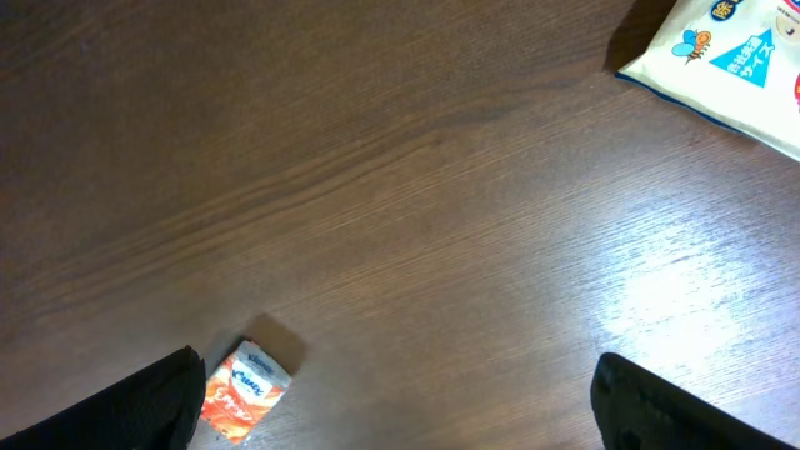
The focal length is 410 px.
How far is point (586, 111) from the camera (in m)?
0.277
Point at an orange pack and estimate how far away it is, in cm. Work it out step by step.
Location: (245, 390)
Edges: (215, 368), (267, 413)
Size in pixels = √((267 − 215)² + (413 − 368)²) = 69 px
Physical size ≈ 5.8 cm
Depth = focal length × physical size ÷ size in pixels = 410 × 5.8 ÷ 69 = 34.5 cm
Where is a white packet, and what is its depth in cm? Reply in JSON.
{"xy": [724, 63], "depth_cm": 23.8}
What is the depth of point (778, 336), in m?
0.310
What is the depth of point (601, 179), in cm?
28.8
